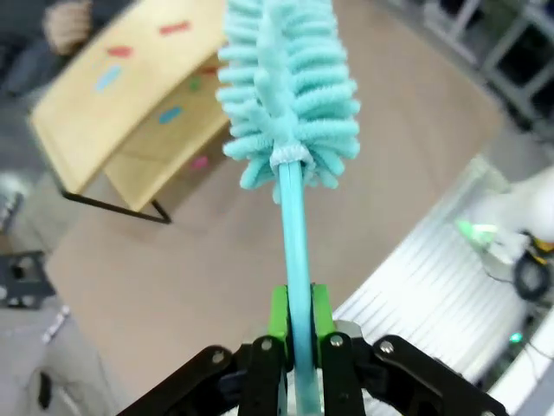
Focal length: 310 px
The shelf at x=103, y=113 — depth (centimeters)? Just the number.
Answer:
37.0
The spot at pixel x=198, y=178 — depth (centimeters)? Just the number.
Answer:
70.4
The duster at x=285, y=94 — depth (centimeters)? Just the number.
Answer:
12.5
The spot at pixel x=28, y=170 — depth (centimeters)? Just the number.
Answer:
180.3
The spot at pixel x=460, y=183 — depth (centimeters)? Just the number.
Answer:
79.3
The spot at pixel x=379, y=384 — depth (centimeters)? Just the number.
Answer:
9.3
